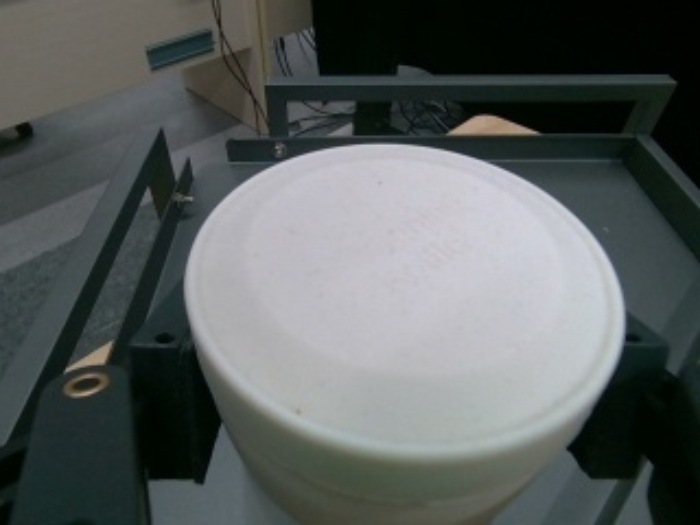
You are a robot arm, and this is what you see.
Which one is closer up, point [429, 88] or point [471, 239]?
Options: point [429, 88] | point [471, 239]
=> point [471, 239]
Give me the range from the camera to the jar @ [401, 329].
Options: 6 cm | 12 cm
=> 6 cm
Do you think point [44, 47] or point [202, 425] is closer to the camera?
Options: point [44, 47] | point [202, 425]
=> point [202, 425]
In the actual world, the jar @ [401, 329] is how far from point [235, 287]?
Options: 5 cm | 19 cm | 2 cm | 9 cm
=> 2 cm
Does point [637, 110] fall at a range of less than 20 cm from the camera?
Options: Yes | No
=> No
